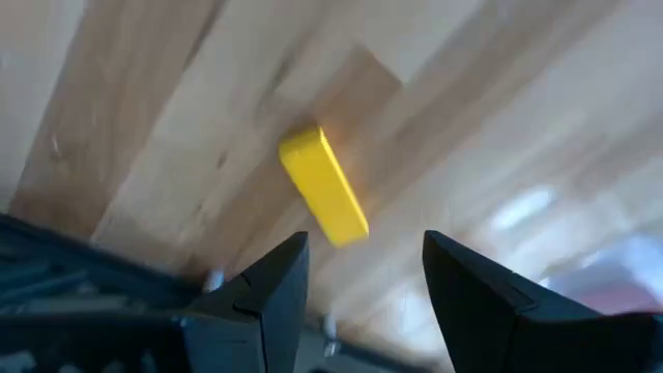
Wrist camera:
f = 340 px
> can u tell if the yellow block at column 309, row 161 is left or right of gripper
left
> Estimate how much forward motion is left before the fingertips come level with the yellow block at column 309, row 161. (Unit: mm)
75 mm
